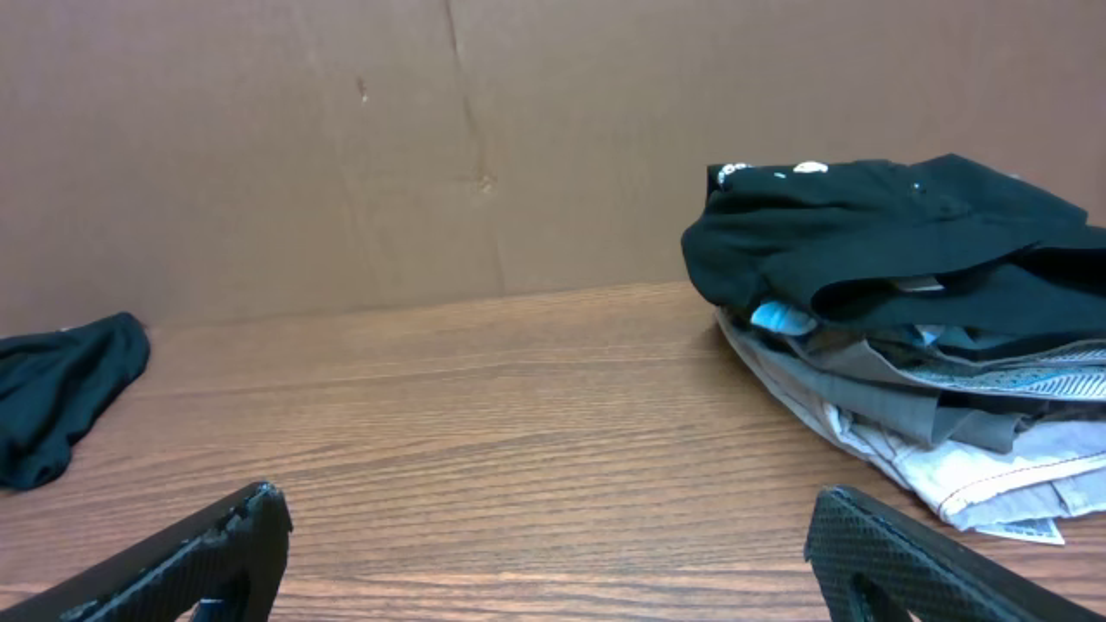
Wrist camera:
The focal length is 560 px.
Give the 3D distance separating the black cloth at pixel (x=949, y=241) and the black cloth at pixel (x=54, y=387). approximately 75.3 cm
